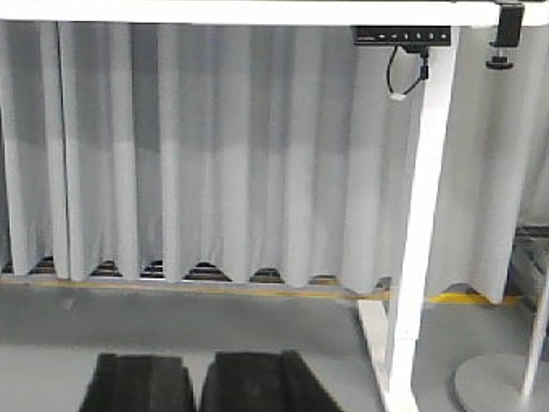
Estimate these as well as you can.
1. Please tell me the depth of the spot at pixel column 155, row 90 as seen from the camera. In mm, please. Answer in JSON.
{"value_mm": 1844}
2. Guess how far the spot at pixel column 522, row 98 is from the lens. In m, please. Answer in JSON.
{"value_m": 1.84}
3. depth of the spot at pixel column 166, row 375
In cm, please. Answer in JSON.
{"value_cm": 11}
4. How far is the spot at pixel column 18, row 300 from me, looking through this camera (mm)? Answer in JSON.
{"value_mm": 1949}
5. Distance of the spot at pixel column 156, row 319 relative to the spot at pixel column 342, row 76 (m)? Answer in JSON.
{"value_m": 0.72}
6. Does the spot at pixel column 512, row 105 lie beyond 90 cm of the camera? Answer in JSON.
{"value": true}
